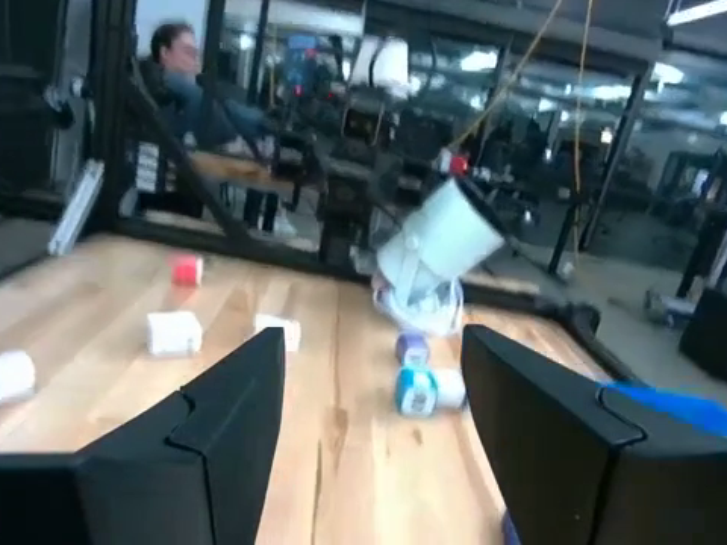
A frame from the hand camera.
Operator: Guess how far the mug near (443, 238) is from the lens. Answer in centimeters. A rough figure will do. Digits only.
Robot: 62
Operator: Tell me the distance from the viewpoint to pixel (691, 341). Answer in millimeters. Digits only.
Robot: 3359
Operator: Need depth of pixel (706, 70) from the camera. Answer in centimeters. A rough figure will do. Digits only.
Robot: 421
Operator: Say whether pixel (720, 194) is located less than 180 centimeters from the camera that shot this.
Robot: No
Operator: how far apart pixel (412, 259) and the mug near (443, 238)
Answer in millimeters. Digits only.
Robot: 49
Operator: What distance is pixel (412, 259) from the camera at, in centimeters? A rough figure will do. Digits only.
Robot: 64
